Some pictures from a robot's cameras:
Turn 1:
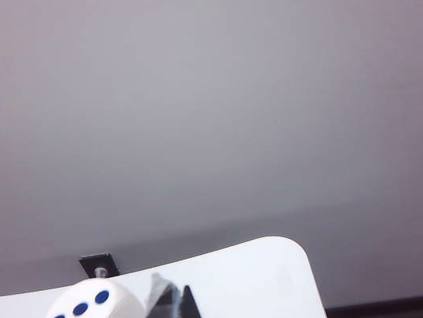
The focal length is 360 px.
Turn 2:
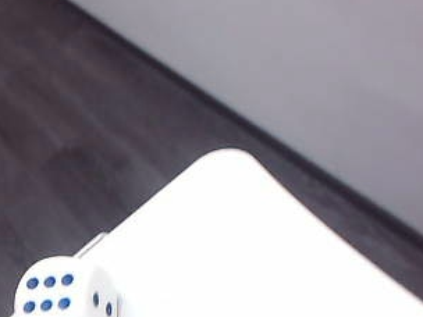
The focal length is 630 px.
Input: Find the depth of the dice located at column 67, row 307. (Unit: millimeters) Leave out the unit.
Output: 597
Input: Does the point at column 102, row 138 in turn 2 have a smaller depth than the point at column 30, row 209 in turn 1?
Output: no
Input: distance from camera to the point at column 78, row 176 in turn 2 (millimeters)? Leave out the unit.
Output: 1959
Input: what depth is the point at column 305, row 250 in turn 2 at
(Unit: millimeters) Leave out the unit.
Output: 663
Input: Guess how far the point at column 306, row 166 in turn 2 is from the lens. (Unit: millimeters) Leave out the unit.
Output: 1625
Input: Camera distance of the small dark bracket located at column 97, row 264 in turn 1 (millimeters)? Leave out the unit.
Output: 1001
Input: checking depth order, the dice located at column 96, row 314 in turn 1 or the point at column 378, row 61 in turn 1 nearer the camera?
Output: dice located at column 96, row 314 in turn 1
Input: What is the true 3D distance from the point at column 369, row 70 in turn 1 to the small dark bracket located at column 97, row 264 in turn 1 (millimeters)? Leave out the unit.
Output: 826
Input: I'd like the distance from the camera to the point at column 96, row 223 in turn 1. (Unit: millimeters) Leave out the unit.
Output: 926
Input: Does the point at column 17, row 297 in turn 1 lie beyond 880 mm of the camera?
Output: no
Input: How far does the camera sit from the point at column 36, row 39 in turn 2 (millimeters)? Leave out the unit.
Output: 2548
